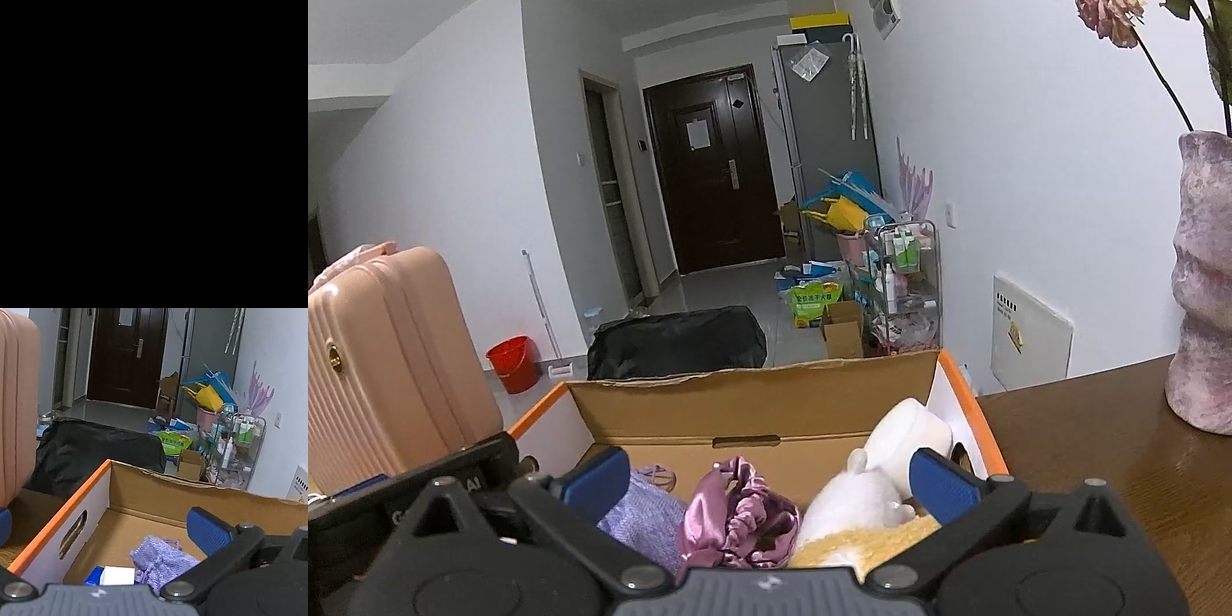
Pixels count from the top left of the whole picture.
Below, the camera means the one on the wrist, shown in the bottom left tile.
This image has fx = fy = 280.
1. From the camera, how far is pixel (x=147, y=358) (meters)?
Looks like 4.285 meters.
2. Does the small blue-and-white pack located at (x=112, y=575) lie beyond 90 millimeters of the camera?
yes
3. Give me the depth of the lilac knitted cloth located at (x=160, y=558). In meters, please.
The camera is 0.245 meters from the lilac knitted cloth located at (x=160, y=558).
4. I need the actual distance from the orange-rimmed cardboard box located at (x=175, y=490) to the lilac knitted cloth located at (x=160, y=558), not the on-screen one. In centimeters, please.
I get 11.2 centimeters.
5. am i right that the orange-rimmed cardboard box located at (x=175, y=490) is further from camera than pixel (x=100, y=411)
no
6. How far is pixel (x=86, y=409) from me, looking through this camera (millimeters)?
4011 millimeters from the camera.
